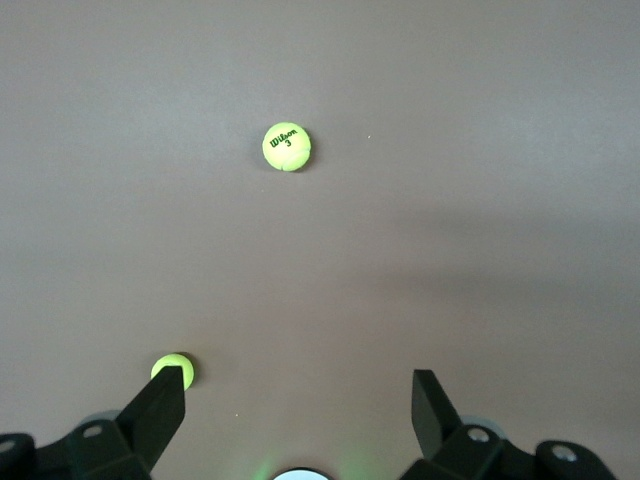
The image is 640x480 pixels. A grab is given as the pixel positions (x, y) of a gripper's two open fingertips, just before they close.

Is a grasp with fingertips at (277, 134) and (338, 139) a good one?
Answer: No

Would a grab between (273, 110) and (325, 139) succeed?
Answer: No

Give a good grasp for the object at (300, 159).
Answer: [[279, 176], [297, 118]]

